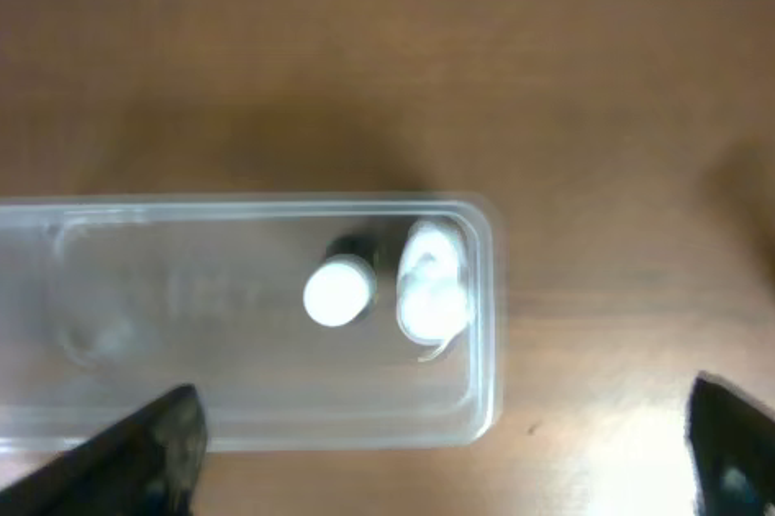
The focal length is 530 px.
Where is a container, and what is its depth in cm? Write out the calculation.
Position in the image: (100, 300)
Opposite edges: (203, 200), (205, 407)
Span in the image = √((205 − 203)² + (407 − 200)²) = 207 px
Real span ≈ 15.2 cm
Depth = focal length × real span / span in the image = 530 × 15.2 / 207 = 38.9 cm
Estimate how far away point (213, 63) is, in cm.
37.3
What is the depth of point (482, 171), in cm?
37.7
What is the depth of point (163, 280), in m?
0.38
